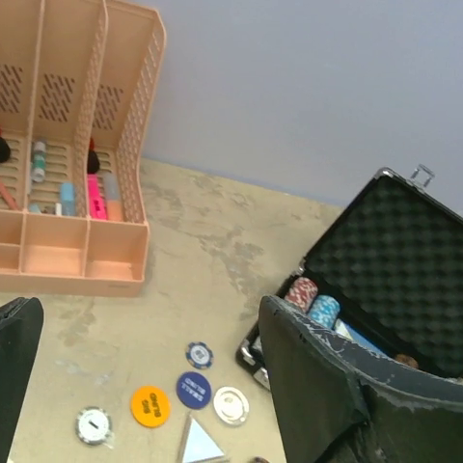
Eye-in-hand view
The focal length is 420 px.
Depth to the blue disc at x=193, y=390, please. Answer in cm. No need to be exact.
53 cm.

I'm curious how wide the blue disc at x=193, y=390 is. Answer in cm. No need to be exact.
5 cm.

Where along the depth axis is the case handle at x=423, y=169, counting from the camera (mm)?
578 mm.

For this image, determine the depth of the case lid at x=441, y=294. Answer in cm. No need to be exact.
61 cm.

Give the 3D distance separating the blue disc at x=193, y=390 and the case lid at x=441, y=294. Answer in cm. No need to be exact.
40 cm.

